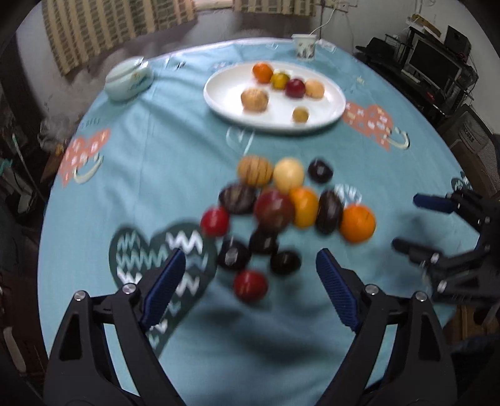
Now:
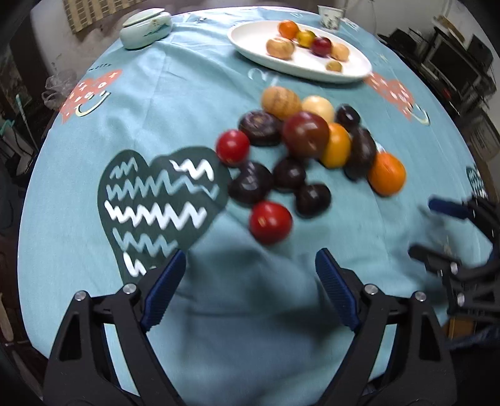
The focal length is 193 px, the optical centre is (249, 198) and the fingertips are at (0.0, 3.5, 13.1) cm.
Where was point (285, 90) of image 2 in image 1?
[257, 159]
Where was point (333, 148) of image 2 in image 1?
[302, 214]
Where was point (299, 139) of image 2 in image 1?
[267, 219]
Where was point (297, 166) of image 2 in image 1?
[270, 236]
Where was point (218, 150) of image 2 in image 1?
[203, 228]
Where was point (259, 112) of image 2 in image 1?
[236, 185]
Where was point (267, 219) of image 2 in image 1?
[247, 285]
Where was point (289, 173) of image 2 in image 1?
[263, 244]
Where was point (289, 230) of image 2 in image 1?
[266, 290]
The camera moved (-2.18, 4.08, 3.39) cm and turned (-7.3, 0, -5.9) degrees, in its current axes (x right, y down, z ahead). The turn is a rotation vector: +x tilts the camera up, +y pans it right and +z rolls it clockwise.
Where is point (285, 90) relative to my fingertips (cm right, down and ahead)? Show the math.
Same point in image 1: (257, 159)
Lens distortion: too large to triangulate
Depth ≈ 16.9 cm
Right of the camera ≈ 3.5 cm
Down from the camera ≈ -10.8 cm
From the fingertips = (right, down, depth) - fingertips = (3.5, -10.8, 16.9) - (0.0, 3.5, 13.1) = (3.5, -14.3, 3.8) cm
If I closed now, would that point be between the fingertips? no
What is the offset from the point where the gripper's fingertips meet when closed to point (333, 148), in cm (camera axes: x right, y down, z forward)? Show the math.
Same point in image 1: (302, 214)
Lens distortion: too large to triangulate
Depth ≈ 15.1 cm
Right of the camera ≈ 7.3 cm
Down from the camera ≈ -4.2 cm
From the fingertips = (right, down, depth) - fingertips = (7.3, -4.2, 15.1) - (0.0, 3.5, 13.1) = (7.3, -7.7, 2.0) cm
If I closed now, would that point be between the fingertips? no
